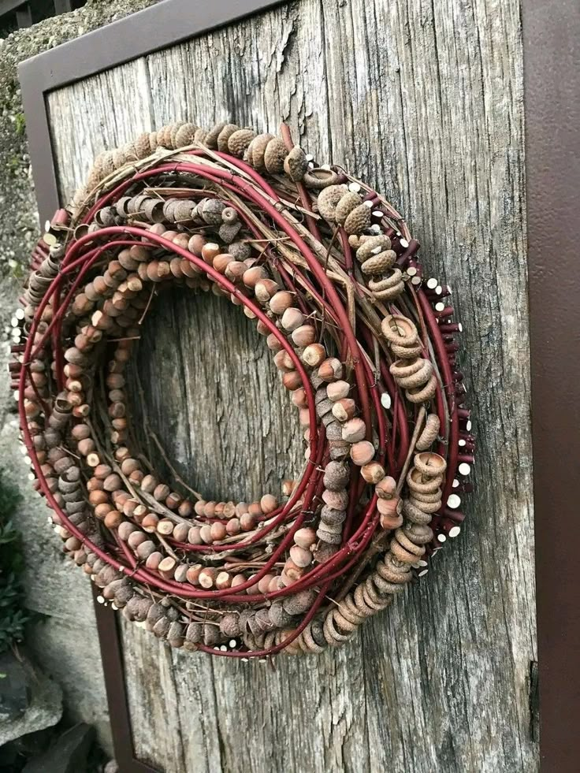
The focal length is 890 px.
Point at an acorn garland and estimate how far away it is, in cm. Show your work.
Location: (317, 351)
Endpoints: (172, 127), (317, 651)
Span in the image = sqrt((317 - 172)**2 + (651 - 127)**2) = 544 px
Real span ~ 38.0 cm
Distance from the camera = focal length * real span / span in the image = 890 * 38.0 / 544 = 62.2 cm
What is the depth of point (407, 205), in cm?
61.5
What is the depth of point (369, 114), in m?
0.61
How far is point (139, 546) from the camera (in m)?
0.70
